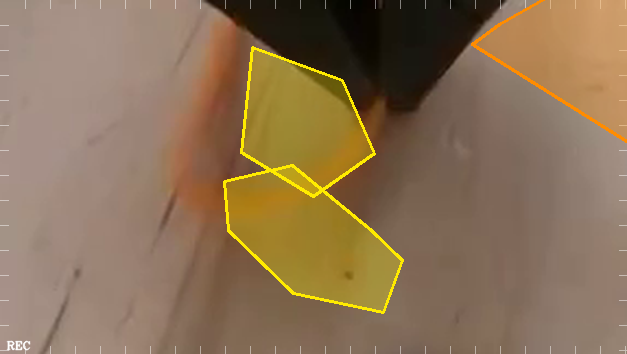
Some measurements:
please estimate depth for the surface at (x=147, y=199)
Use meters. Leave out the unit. 0.103
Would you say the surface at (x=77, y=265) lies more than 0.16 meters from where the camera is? no
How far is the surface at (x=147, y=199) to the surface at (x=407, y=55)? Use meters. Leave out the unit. 0.042
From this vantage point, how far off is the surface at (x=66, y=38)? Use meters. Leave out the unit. 0.118
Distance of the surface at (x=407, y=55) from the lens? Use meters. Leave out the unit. 0.084
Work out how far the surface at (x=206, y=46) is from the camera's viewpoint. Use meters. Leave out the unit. 0.112
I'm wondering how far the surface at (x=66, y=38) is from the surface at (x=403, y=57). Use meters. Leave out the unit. 0.059
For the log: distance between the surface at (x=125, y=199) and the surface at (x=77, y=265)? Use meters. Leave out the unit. 0.011
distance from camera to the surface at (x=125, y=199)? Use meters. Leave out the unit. 0.104
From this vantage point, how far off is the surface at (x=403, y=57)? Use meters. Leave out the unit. 0.085
